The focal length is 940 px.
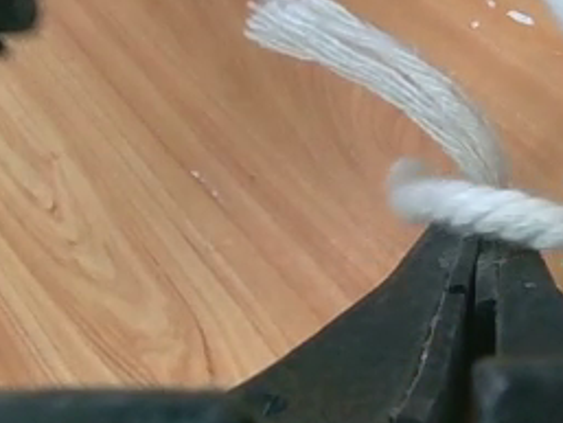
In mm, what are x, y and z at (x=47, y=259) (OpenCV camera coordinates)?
(-66, 13, 303)

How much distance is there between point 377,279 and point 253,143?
0.061 metres

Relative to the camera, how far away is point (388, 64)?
144 millimetres

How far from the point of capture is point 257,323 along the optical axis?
259 mm

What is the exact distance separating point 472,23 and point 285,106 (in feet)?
0.196

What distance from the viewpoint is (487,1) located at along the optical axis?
0.258 metres

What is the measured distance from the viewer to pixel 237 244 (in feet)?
0.891

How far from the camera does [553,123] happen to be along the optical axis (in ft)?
0.771

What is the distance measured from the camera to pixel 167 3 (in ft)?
1.048

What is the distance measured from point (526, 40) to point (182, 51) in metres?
0.113

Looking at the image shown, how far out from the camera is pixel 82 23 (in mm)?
335

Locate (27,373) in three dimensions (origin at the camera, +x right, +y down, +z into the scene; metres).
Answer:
(-0.067, 0.044, 0.292)

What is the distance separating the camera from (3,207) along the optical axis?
320 millimetres

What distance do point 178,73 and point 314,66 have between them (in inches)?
1.88

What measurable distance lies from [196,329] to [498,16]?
0.118 metres

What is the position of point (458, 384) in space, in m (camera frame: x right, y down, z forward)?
(0.016, 0.016, 0.087)

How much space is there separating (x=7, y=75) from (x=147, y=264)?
0.099 metres

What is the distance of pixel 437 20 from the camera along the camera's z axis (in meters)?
0.265
